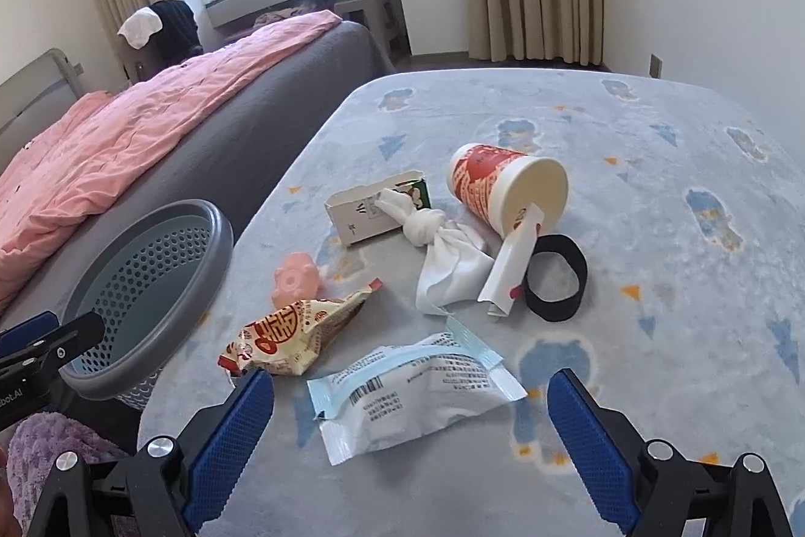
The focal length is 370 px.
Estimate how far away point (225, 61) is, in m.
0.743
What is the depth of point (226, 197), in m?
0.587
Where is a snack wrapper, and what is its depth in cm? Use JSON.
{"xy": [287, 339], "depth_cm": 23.9}
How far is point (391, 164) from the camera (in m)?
0.386
